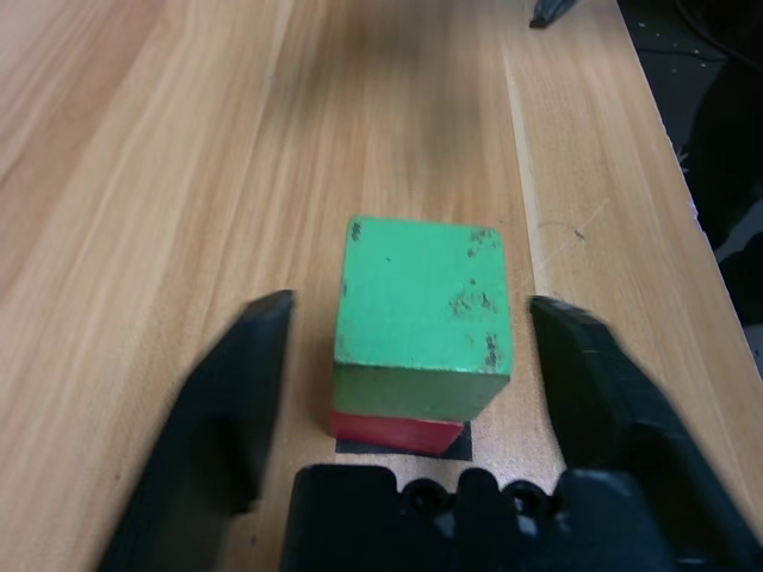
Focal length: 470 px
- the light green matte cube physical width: 0.039 metres
